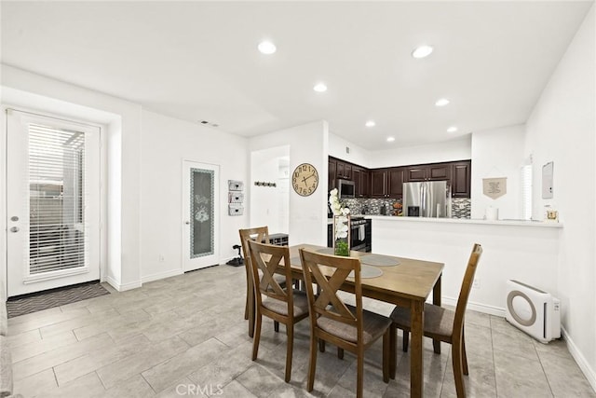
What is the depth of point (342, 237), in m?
2.240
